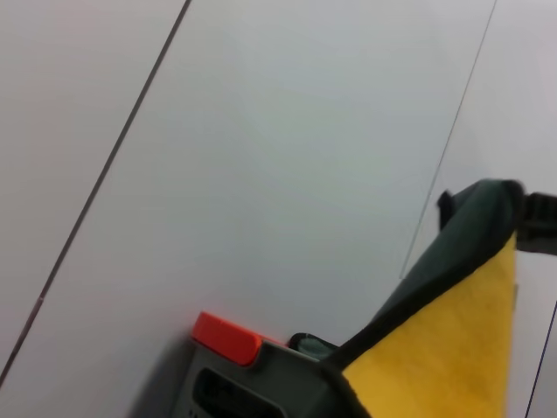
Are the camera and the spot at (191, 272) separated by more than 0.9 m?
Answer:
nope
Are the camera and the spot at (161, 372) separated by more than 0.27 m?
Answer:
yep
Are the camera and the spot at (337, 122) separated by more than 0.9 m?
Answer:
nope
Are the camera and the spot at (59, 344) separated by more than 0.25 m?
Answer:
yep
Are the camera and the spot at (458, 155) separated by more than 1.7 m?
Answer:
nope
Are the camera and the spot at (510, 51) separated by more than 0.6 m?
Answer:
yep
